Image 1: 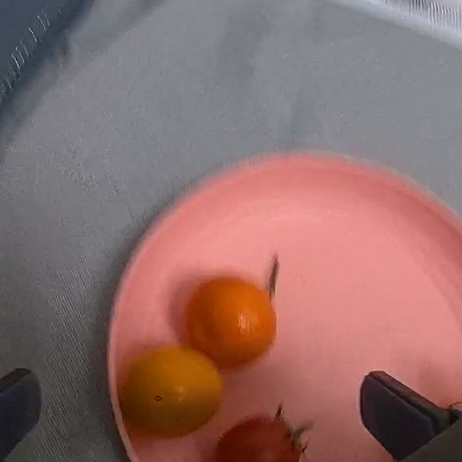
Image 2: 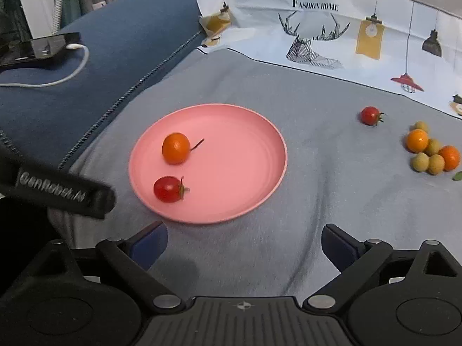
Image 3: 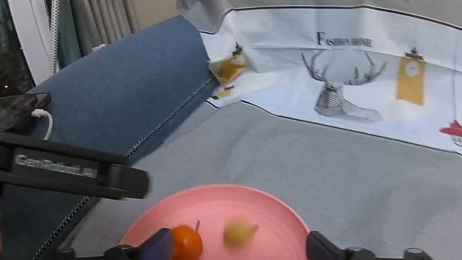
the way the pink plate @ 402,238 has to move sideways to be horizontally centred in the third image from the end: left.
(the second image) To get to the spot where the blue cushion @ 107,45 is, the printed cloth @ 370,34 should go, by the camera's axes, 21 inches to the left, 5 inches down and 7 inches back.
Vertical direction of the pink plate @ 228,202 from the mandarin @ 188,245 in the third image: up
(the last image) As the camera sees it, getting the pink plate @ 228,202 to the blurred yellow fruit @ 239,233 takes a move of 0 inches to the right, 1 inch down and 1 inch back.
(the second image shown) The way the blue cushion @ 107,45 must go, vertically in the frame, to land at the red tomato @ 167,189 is down.
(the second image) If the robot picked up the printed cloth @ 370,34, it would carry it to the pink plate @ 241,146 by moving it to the left in the frame.
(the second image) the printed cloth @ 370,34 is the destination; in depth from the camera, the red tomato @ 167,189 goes farther
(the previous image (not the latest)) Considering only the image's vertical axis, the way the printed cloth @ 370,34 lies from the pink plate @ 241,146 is up.
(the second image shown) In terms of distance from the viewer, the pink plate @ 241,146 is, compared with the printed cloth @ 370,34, closer.
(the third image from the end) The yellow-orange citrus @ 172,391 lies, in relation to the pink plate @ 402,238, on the left side of it in the image.
